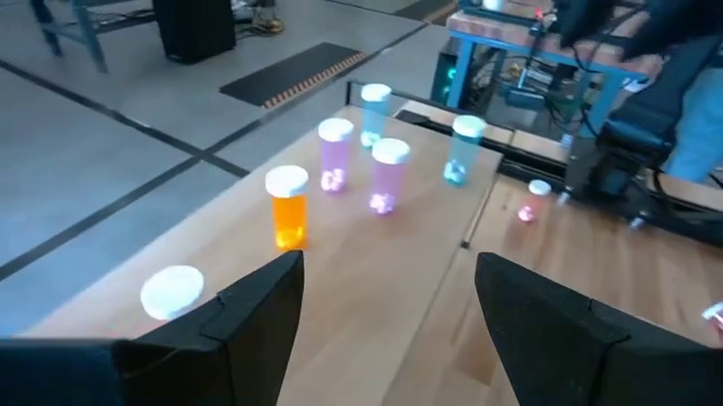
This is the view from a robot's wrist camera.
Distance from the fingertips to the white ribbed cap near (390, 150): 17.4 centimeters.
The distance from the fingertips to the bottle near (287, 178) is 14.5 centimeters.
